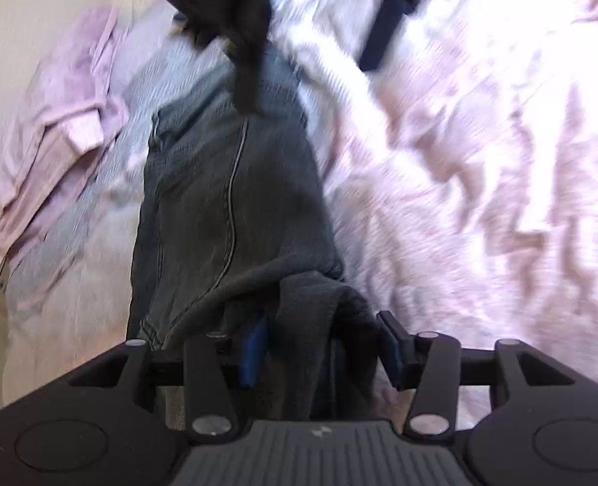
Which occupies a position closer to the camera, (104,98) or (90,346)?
(90,346)

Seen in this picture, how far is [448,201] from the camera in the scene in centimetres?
17.8

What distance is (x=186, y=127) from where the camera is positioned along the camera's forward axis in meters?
0.342

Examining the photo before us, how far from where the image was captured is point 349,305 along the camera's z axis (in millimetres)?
154

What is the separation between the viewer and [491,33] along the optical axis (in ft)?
0.640

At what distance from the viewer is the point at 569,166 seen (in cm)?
13.8

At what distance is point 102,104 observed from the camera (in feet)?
2.039

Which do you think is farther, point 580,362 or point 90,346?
point 90,346

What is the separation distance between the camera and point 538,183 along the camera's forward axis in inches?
5.80

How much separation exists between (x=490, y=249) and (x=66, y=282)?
0.687 m

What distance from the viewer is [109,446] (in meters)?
0.052

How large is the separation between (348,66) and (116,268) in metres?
0.382

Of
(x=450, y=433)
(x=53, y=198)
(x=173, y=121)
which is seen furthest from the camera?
(x=53, y=198)

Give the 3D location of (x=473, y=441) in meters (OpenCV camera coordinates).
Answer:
(0.030, 0.035, 0.053)

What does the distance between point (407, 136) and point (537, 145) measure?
8.2 cm

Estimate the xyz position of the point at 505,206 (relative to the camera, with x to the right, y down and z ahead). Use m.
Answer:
(0.097, -0.017, 0.156)

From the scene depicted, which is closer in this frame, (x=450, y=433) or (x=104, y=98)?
(x=450, y=433)

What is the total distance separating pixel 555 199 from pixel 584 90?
7.2 centimetres

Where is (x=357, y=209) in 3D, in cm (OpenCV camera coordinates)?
(3.4, -1.9, 21.3)

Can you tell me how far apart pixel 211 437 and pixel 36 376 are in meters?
0.803

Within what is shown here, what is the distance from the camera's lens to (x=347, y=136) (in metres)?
0.245

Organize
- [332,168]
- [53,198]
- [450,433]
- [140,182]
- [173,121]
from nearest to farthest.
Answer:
[450,433] → [332,168] → [173,121] → [140,182] → [53,198]

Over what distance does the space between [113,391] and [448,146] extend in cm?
19.3
